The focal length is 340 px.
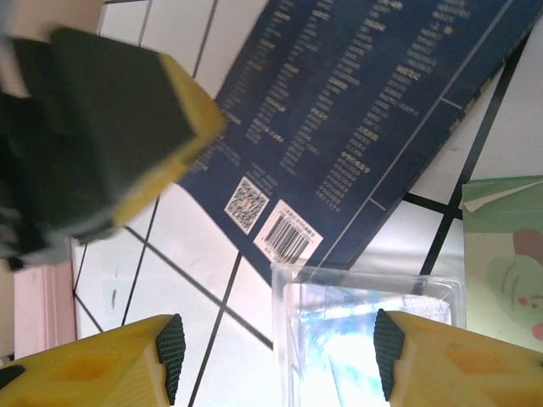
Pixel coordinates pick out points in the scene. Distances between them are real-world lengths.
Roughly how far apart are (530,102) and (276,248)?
0.418 feet

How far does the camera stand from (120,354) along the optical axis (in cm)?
6.8

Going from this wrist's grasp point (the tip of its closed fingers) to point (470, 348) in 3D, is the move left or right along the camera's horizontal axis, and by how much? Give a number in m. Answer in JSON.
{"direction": "right", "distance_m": 0.039}

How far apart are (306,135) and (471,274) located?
97 mm

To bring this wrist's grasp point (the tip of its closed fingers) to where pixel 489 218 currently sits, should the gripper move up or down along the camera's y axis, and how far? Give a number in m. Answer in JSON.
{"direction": "up", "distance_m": 0.031}

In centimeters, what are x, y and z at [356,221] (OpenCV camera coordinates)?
(3.9, 0.7, 15.5)

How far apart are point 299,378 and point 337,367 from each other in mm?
24

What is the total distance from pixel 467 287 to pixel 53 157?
0.474 feet

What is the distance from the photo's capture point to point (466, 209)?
0.120 m

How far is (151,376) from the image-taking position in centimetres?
7.2

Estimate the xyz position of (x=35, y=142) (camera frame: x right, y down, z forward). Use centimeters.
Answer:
(-7.2, -2.0, 10.1)

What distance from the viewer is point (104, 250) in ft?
1.027

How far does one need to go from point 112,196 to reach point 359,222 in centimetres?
10.4

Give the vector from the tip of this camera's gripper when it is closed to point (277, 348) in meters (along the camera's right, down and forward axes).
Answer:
(0.002, 0.042, 0.088)

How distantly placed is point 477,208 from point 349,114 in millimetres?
70

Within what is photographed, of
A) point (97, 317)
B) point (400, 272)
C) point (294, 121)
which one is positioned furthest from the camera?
point (97, 317)

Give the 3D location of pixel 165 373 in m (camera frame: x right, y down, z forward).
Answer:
(-0.025, 0.040, 0.080)

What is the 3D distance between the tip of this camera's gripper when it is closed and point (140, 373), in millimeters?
39

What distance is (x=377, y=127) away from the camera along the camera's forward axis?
14.8 centimetres

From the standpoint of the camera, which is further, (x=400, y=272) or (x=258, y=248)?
(x=258, y=248)

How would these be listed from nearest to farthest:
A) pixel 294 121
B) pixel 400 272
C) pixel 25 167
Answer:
pixel 25 167
pixel 400 272
pixel 294 121

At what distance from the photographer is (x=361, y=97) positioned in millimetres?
154

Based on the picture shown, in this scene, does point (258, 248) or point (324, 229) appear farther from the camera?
point (258, 248)

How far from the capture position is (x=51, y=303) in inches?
12.96

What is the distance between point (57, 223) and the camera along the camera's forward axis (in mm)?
98

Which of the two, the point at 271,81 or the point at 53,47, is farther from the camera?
the point at 271,81

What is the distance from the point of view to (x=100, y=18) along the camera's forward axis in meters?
0.372
